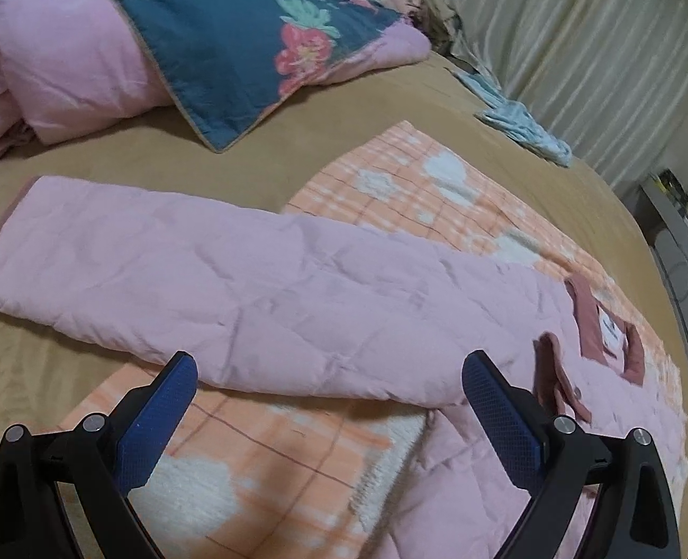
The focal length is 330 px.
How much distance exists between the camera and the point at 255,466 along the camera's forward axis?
0.574ft

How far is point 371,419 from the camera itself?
0.220 meters

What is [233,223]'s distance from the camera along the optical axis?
9.93 inches

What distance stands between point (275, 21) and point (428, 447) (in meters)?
0.511

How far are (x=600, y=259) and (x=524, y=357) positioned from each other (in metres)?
0.537

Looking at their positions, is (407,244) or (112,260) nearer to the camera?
(112,260)

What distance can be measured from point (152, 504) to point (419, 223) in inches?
15.05

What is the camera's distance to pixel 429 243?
0.317 m

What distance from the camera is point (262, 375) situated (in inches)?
7.20

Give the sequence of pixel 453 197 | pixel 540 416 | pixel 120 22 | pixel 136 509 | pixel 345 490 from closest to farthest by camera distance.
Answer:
1. pixel 540 416
2. pixel 136 509
3. pixel 345 490
4. pixel 120 22
5. pixel 453 197

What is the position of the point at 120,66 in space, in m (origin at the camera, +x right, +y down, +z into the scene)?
(-0.243, -0.233, 0.238)

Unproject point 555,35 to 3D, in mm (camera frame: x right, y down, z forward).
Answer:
(1543, -1697, 1447)

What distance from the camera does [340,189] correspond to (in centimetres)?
37.6

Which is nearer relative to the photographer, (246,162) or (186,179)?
(186,179)

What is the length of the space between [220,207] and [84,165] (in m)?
0.192

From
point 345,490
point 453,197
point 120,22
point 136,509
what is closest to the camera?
point 136,509

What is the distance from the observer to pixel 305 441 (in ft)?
0.644

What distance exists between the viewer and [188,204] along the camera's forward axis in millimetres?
245

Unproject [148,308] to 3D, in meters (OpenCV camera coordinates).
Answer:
(-0.122, 0.019, 0.177)

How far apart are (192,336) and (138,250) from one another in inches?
3.10

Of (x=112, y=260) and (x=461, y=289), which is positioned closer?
(x=112, y=260)

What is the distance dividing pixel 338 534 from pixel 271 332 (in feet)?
0.464

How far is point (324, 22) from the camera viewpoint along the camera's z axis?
1.363 ft
